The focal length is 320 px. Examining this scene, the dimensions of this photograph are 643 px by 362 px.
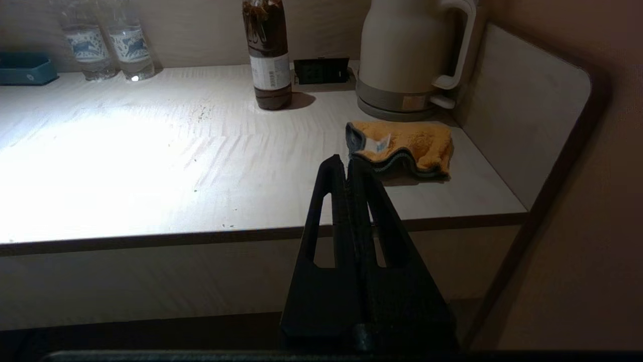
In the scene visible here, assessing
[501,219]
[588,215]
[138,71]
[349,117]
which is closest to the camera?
[588,215]

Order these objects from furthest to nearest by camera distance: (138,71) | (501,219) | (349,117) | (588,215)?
(138,71) > (349,117) > (501,219) > (588,215)

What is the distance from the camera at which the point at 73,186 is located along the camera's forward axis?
0.418 meters

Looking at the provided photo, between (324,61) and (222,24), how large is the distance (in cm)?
24.7

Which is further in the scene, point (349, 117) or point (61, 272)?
point (349, 117)

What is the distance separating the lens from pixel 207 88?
2.163 ft

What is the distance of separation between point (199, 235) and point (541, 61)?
15.91 inches

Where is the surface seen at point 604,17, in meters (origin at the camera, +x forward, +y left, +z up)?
(0.282, -0.247, 0.144)

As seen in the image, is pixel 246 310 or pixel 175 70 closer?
pixel 246 310

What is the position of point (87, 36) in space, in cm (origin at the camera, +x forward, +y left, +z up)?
(66.0, 47.9, 29.8)

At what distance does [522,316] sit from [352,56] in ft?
1.984

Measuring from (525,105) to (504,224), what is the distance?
0.137 m

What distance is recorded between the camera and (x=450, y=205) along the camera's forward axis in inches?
15.02

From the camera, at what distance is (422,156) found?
0.415 metres

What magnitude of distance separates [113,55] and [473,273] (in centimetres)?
83.6

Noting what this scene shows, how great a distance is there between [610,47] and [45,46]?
97.8 cm

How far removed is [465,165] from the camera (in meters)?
0.441

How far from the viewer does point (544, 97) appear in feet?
1.096

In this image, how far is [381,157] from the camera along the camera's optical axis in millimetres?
405

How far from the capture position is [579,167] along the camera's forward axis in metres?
0.317

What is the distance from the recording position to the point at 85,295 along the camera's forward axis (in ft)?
1.312

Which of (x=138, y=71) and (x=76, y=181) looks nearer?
(x=76, y=181)

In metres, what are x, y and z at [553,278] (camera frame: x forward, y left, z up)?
(0.364, -0.262, -0.109)
